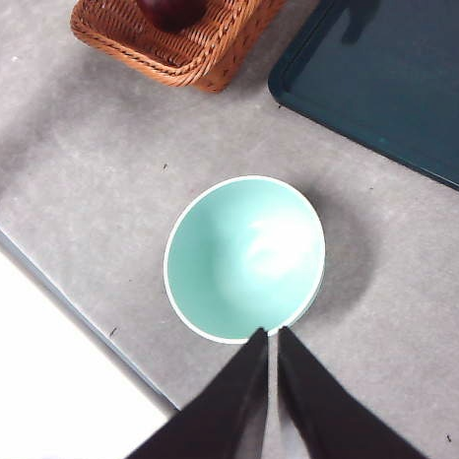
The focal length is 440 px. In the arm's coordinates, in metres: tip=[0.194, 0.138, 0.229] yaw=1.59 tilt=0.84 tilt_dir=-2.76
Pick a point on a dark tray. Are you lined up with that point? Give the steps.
Dark tray: at (439, 93)
Where the gripper would land if lowered vertically: (381, 390)
Gap right in the picture ≈ 0.066 m
Gap up in the picture ≈ 0.220 m
Picture right, in the arm's axes = (cos(yaw), sin(yaw)) = (cos(1.59), sin(1.59)) = (-0.019, 1.000)
Picture up, in the arm's axes = (-sin(yaw), cos(yaw)) = (-1.000, -0.019)
Move = gap right × picture right + gap up × picture up = 0.066 × (-0.019, 1.000) + 0.220 × (-1.000, -0.019) = (-0.221, 0.062) m
Target = tip + move = (0.194, 0.138) + (-0.221, 0.062) = (-0.027, 0.200) m
Distance to move = √((-0.221)² + 0.062²) = 0.230 m
Lined up (within 0.02 m)? 0.230 ≥ 0.02, so no
